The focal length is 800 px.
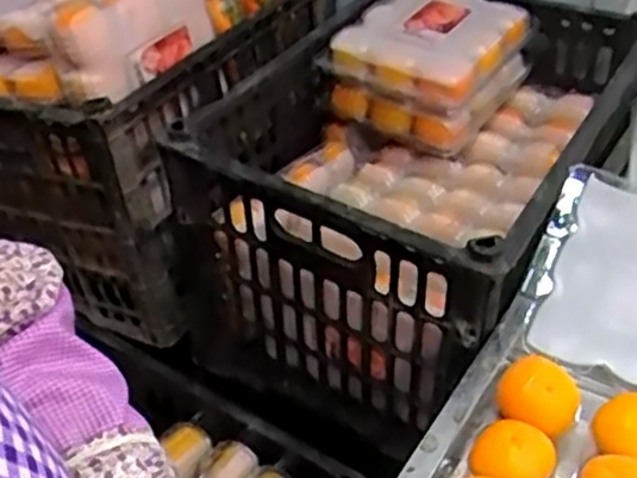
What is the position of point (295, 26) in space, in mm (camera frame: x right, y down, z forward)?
(-29, -273, 1048)

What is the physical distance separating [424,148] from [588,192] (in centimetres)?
26.0

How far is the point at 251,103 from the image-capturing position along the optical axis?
819 millimetres

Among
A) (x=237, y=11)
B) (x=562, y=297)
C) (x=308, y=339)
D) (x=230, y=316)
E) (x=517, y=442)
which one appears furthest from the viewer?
(x=237, y=11)

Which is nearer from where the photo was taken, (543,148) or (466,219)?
(466,219)

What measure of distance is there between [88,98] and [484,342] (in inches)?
17.46

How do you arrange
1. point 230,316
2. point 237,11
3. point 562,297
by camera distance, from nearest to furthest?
point 562,297
point 230,316
point 237,11

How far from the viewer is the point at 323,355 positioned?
2.547 ft

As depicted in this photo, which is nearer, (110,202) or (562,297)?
(562,297)

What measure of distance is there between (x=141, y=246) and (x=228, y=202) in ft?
0.508

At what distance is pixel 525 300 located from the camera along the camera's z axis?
0.617 metres

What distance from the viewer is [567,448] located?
0.526 metres

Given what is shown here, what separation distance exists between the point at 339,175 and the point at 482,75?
0.197 m

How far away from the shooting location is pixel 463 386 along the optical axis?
1.884 ft

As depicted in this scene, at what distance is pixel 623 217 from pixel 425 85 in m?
0.270

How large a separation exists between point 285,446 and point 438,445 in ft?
0.954

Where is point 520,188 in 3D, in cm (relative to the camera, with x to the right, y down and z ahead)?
(20.8, -5.1, 81.7)

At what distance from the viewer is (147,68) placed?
830mm

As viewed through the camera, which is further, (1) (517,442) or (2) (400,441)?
(2) (400,441)

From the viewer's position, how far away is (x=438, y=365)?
680mm

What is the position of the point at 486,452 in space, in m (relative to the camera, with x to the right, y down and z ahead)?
(0.109, 0.139, 0.509)

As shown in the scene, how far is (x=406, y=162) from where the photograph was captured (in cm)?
89.2

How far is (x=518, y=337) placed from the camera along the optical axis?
1.990ft
